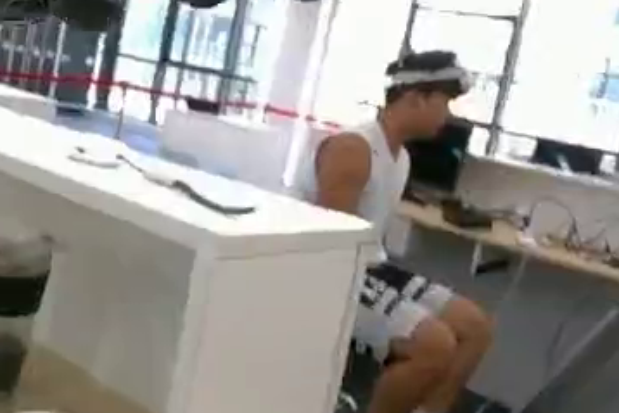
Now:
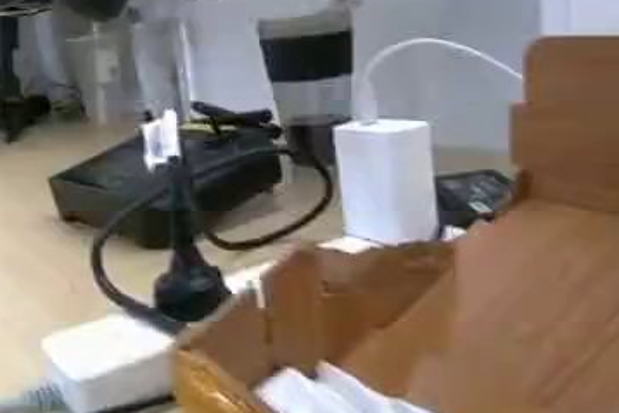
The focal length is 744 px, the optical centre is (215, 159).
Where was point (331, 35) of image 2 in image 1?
[23, 279]
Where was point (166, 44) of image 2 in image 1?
out of view
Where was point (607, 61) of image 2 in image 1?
out of view
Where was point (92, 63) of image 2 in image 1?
out of view
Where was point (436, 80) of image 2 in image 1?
[116, 326]
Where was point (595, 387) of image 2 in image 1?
out of view
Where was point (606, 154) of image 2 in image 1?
out of view
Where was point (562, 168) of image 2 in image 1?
out of view
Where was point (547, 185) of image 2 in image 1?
out of view
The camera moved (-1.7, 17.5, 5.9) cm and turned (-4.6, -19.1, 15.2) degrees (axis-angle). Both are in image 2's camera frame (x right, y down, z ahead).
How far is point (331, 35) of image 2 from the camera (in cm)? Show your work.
Match in image 1: (23, 279)
Lens distortion: small
Without the rotation = (23, 279) rotated by (4.6, 19.1, -15.2) degrees = (302, 229)
Parallax in y = 229 - 35 = 194 px
Pixels from centre = 229 - 159 = 70 px
Depth = (focal length × move down - pixels from centre × move ahead) / parallax = (744 × 17.5 - 70 × 5.9) / 194 = (13020 - 413) / 194 = 12607 / 194 = 65.0 cm
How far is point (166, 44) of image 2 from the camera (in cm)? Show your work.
Match in image 1: out of view, so can't triangulate
Depth ≈ 105.4 cm
